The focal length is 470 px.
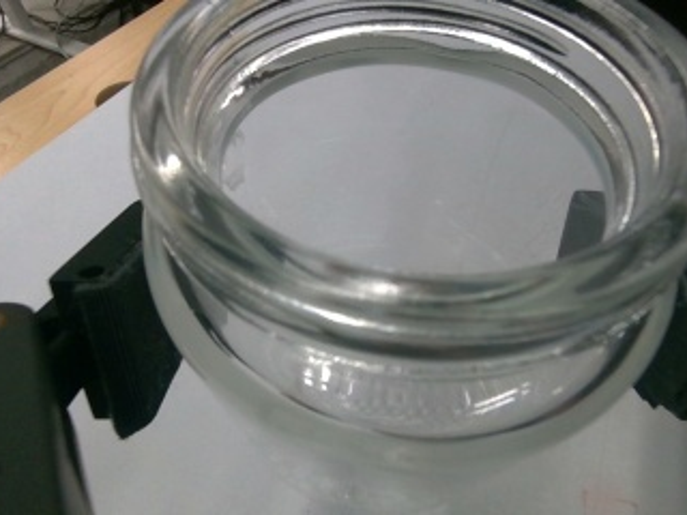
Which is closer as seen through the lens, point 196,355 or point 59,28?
point 196,355

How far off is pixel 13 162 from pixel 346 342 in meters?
0.39

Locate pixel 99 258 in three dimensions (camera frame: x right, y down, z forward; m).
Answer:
(-0.041, 0.000, 0.079)

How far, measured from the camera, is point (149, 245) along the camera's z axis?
0.271ft

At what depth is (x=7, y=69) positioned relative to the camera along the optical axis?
5.196 feet

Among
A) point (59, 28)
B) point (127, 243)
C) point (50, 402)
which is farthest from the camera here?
point (59, 28)

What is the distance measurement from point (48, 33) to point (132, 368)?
192.4 centimetres

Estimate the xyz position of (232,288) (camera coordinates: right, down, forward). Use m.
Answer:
(-0.017, 0.005, 0.072)

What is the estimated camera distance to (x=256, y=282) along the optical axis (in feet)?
0.23

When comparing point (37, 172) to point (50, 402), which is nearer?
point (50, 402)

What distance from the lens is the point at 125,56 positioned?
43.3 centimetres

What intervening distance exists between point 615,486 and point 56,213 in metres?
0.34

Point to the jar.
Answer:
[419,247]

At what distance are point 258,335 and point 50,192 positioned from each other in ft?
0.98

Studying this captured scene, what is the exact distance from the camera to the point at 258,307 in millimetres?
71

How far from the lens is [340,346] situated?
6.9cm

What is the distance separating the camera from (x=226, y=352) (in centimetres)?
7.5

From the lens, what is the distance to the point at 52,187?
1.018 ft
